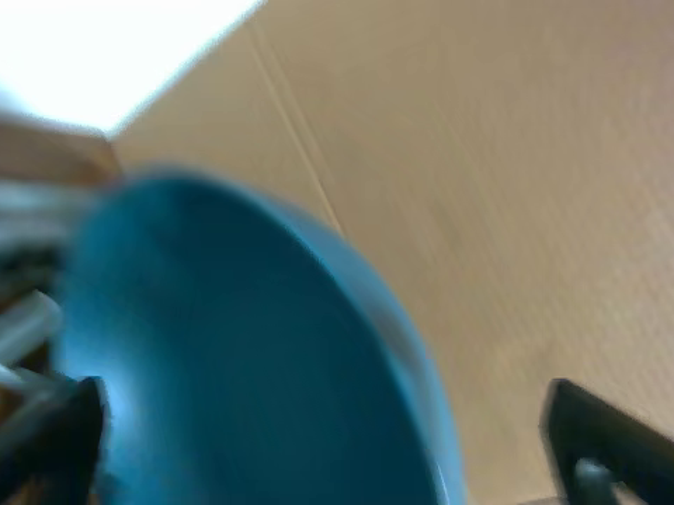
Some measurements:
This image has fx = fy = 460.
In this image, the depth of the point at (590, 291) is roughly 10.8 inches.
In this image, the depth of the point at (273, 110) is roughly 13.9 inches.
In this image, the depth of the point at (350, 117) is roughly 12.8 inches.
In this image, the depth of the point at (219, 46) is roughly 14.5 inches.
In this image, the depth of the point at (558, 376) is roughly 11.3 inches.
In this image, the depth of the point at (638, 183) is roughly 10.1 inches.
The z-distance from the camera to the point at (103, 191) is 15.6 inches.
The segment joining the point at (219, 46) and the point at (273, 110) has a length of 2.9 inches.
